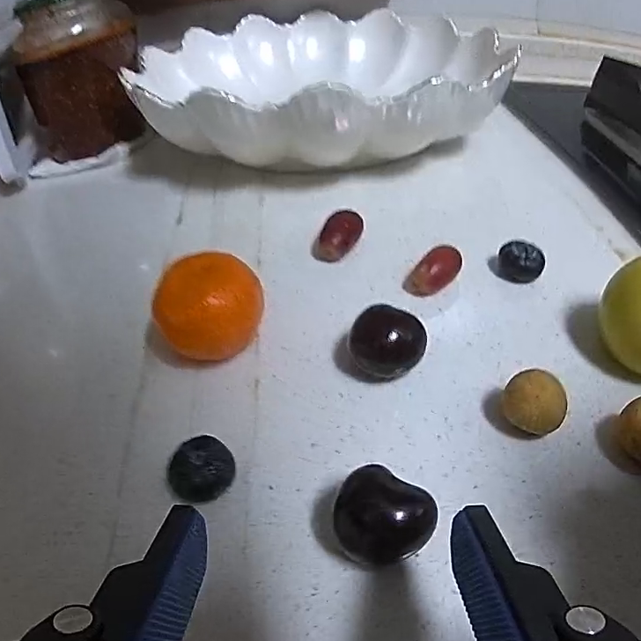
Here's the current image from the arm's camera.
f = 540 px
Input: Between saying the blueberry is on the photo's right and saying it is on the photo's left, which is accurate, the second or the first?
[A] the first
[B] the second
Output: B
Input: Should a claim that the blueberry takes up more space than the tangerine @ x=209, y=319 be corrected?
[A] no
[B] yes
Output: B
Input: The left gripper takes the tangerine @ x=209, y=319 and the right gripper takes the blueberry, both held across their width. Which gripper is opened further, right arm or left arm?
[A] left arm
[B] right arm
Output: A
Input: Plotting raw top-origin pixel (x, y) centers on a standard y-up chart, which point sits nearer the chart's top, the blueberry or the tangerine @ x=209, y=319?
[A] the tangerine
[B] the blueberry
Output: B
